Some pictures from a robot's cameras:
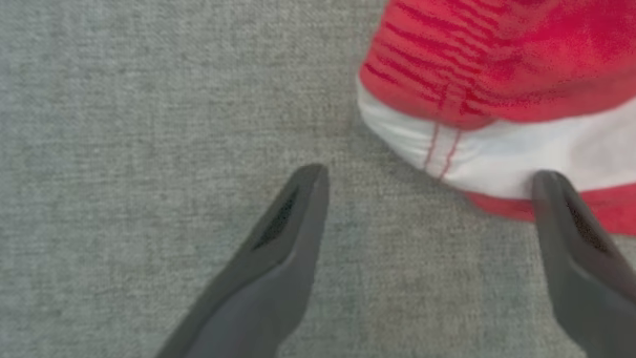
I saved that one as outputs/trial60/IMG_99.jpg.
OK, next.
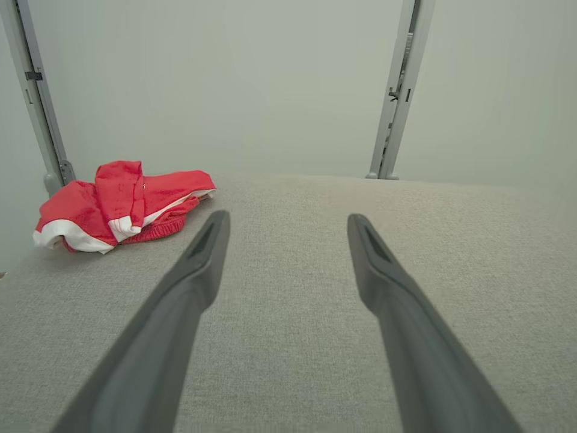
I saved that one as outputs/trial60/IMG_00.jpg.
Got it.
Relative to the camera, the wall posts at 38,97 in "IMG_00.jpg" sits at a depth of 0.791 m.
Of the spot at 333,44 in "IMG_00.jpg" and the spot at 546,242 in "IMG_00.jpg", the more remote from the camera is the spot at 333,44 in "IMG_00.jpg".
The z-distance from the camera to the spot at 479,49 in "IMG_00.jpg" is 0.784 m.
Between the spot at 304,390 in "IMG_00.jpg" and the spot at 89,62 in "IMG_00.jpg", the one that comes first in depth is the spot at 304,390 in "IMG_00.jpg".
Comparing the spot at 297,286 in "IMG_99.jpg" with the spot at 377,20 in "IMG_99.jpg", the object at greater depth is the spot at 377,20 in "IMG_99.jpg".
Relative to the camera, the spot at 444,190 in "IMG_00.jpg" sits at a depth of 0.538 m.
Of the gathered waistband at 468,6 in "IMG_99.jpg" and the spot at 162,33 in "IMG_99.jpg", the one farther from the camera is the spot at 162,33 in "IMG_99.jpg".
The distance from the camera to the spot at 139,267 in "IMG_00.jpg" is 0.317 m.
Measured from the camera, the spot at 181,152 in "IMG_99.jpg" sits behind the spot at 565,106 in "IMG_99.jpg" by 0.040 m.
